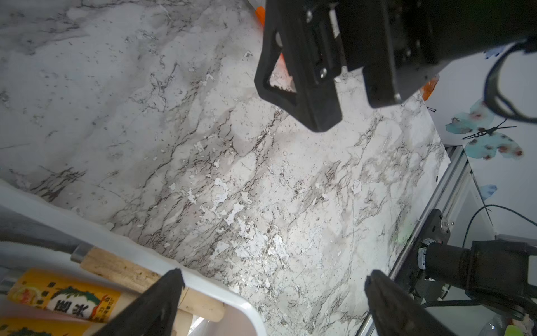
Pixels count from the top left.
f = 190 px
**Would moving the gripper 5.4 cm in its pointing direction leave it still before the yellow label at (82, 306)? Return a boolean.**
False

**lateral/vertical alignment correction for the yellow label at (82, 306)
(Unit: cm)**
Shift 14.4 cm to the left and 6.4 cm down.

